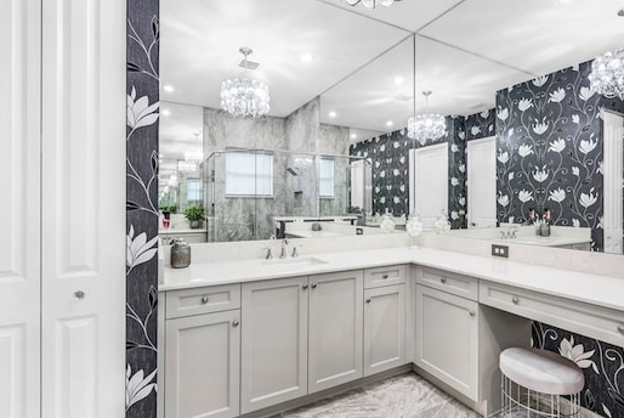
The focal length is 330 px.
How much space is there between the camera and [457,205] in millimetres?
2756

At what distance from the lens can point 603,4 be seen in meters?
1.78

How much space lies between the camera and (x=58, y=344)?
142 centimetres

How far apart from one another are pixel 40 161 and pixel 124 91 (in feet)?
1.42

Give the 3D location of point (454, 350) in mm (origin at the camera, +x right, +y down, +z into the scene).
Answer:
(925, 914, 2038)

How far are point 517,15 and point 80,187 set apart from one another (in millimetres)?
2773

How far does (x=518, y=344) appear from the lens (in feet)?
6.68

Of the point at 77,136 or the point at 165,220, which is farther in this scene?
the point at 165,220

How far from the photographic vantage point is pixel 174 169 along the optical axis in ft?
6.99

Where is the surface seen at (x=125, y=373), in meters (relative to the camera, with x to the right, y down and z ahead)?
(-0.83, 0.74, 1.52)

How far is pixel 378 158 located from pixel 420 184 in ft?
1.49

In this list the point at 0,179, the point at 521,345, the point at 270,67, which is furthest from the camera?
the point at 270,67

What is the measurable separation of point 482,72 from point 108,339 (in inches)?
118

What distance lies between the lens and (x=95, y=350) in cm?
147

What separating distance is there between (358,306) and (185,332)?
1.07m

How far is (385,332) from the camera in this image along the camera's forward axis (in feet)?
7.52

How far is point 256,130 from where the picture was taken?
2.43 metres

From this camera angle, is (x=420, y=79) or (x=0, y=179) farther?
(x=420, y=79)

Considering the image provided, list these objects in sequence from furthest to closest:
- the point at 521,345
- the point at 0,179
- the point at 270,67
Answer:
the point at 270,67 → the point at 521,345 → the point at 0,179

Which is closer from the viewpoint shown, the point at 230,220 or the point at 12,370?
the point at 12,370

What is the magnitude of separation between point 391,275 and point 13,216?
2.02 m

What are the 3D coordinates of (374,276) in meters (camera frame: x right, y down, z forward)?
(0.44, 0.47, 2.25)

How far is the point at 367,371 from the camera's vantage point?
87.2 inches
